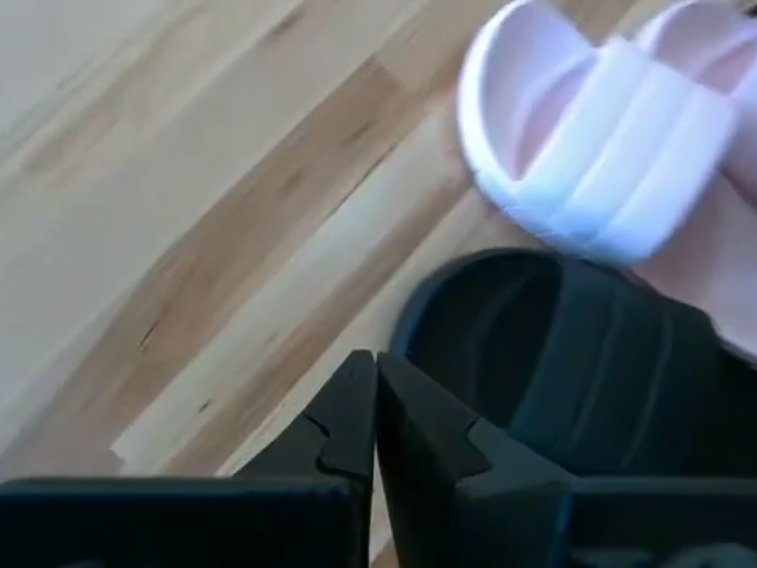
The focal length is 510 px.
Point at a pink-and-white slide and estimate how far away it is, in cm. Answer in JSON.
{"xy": [596, 134], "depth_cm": 24.1}
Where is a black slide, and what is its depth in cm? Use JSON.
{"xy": [582, 360], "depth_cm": 22.5}
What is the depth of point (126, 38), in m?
0.237
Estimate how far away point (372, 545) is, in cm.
25.0
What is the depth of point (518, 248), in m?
0.255
